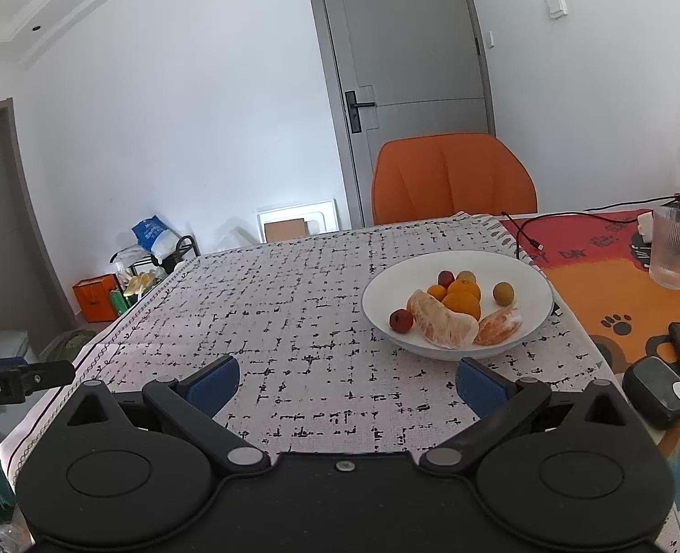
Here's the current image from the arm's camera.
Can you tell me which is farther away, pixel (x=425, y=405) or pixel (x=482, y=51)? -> Pixel (x=482, y=51)
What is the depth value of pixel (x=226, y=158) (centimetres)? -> 181 cm
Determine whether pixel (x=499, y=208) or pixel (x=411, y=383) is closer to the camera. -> Pixel (x=411, y=383)
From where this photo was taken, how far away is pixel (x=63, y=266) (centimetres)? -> 209 cm
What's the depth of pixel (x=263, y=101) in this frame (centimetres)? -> 166 cm
